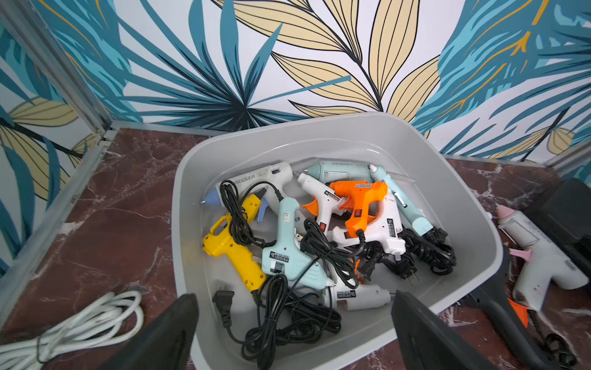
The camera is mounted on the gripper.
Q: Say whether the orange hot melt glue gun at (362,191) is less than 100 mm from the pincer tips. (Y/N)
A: N
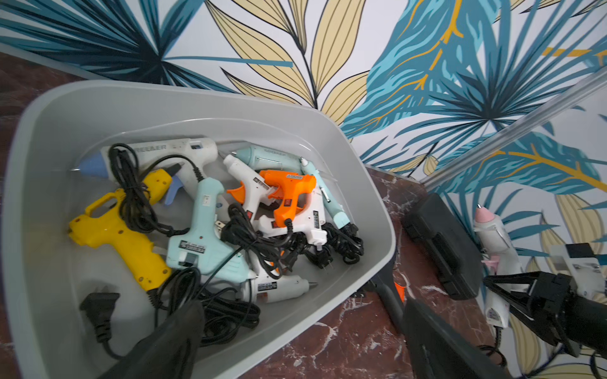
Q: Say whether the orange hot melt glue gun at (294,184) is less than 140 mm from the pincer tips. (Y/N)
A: N
